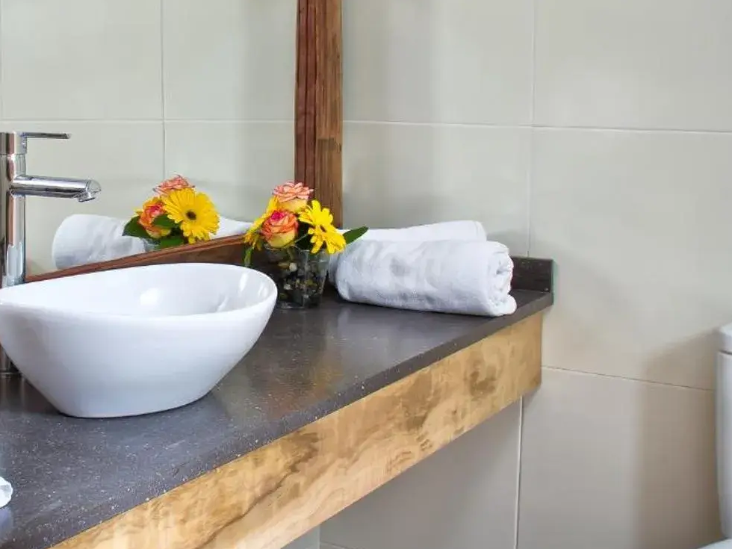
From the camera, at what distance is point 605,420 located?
2.63 m

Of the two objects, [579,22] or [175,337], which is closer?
[175,337]

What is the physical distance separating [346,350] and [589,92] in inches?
32.9

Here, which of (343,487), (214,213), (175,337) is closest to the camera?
(175,337)

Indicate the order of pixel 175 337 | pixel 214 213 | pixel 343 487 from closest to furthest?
1. pixel 175 337
2. pixel 343 487
3. pixel 214 213

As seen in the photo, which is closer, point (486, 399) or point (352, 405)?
point (352, 405)

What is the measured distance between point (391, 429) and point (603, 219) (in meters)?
0.78

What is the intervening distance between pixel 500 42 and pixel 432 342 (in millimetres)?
774

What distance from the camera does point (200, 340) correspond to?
1.55 metres

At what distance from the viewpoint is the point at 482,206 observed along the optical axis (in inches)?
106

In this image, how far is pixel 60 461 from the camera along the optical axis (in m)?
1.41

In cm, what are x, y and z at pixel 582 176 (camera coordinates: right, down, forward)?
(43, -20, 256)

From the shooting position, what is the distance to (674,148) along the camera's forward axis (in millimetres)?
2474

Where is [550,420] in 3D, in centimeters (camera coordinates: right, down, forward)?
(38, 30, 270)

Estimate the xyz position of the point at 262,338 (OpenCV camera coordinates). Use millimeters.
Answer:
(-174, 108, 2107)

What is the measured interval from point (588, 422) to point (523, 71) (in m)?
0.73

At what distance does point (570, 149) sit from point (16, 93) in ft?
3.88

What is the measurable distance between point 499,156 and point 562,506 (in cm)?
74

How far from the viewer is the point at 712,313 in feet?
8.16

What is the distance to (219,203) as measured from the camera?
7.90 feet

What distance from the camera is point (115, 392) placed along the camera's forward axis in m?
1.54

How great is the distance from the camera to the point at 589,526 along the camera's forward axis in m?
2.68

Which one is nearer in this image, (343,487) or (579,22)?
(343,487)
